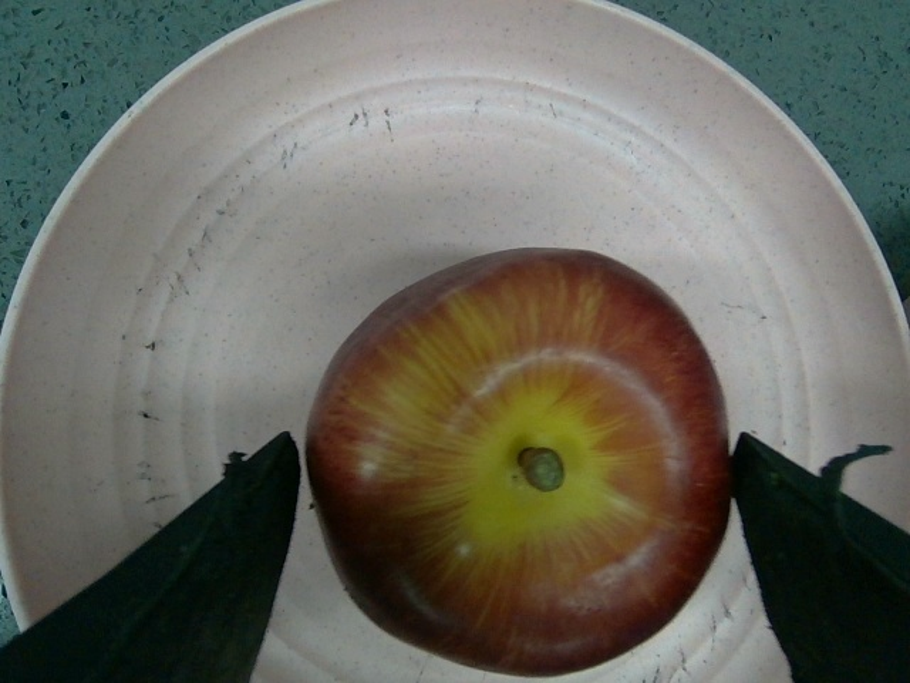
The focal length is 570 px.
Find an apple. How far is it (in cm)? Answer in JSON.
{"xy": [519, 456], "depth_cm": 8.6}
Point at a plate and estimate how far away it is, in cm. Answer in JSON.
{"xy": [349, 148], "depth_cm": 16.0}
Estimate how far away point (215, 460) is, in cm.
14.5
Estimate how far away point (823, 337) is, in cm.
16.2
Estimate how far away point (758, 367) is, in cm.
16.7
